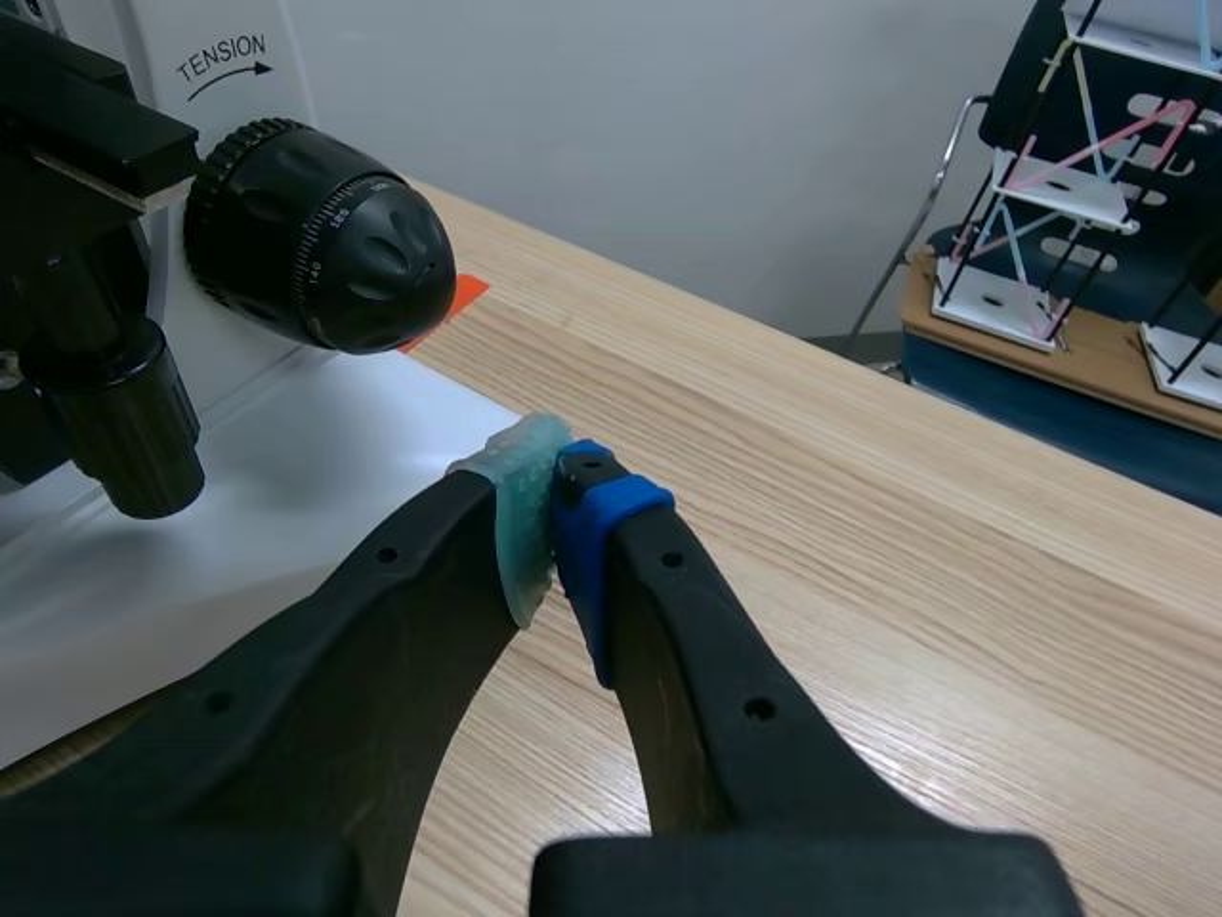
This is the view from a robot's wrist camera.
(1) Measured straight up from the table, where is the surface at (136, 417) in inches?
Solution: 4.8 in
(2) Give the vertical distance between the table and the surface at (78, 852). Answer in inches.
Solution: 7.6 in
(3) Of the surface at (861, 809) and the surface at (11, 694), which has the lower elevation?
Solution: The surface at (11, 694)
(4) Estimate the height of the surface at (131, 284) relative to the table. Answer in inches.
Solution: 4.8 in
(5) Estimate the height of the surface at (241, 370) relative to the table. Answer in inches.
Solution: 3.2 in
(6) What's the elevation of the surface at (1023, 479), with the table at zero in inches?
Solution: 0.0 in
